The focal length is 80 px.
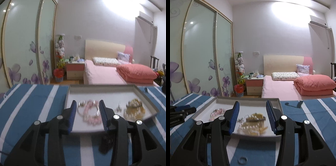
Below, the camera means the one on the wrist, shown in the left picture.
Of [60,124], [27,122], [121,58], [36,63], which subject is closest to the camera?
[60,124]

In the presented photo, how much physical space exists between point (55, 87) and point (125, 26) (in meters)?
2.507

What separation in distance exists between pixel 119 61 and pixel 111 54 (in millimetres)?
297

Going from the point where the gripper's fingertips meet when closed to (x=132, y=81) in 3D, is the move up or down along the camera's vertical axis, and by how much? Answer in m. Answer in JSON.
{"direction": "up", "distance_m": 0.059}

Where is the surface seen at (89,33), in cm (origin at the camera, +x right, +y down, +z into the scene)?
(14.3, -129.9, 177.7)

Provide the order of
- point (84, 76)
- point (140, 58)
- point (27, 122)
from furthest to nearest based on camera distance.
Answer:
point (140, 58)
point (84, 76)
point (27, 122)

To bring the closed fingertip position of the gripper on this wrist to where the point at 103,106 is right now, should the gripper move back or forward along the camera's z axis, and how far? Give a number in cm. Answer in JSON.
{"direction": "back", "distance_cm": 3.4}

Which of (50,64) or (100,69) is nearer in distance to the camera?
(100,69)

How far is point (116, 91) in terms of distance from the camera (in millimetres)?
334

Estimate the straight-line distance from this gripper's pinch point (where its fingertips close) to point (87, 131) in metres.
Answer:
0.070

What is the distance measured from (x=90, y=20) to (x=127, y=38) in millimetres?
1200

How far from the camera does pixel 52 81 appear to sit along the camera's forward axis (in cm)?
192.1

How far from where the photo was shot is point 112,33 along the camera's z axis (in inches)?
69.18

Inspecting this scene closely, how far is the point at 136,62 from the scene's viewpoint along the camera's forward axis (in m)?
2.139

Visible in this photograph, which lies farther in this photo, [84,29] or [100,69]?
[84,29]

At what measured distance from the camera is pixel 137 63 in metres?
2.153

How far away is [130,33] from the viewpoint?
1.705 meters

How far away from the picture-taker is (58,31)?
5.563 ft

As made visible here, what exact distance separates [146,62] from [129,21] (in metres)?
1.557

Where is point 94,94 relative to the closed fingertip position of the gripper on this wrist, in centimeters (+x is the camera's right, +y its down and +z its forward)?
(4.1, 1.3, 18.7)

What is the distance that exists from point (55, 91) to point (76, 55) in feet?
6.112

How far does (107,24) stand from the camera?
1632mm

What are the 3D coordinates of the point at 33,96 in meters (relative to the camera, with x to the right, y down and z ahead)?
(-0.214, 0.058, 0.288)

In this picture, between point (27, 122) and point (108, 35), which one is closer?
point (27, 122)

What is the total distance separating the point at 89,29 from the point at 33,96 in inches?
81.99

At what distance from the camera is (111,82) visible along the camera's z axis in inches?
41.94

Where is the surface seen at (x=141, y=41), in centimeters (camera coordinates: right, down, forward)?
(188.9, -140.6, 178.3)
